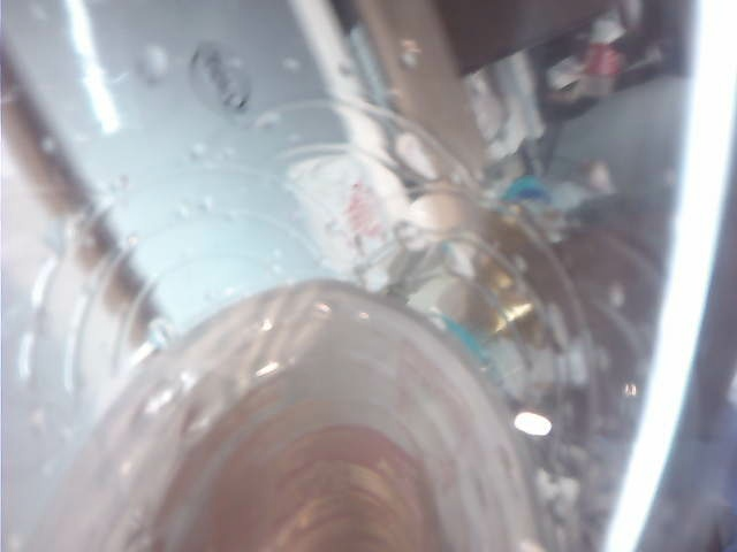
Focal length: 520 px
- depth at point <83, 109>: 25 cm.
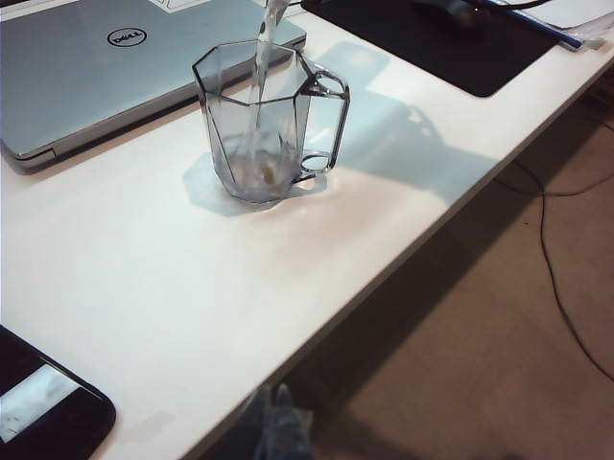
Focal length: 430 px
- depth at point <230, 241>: 33 cm.
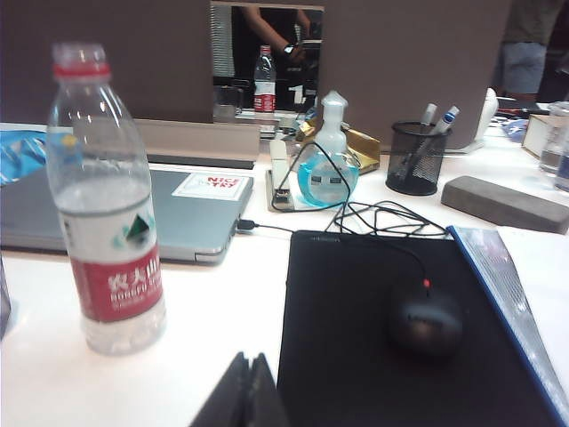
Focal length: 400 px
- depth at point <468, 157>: 85 cm.
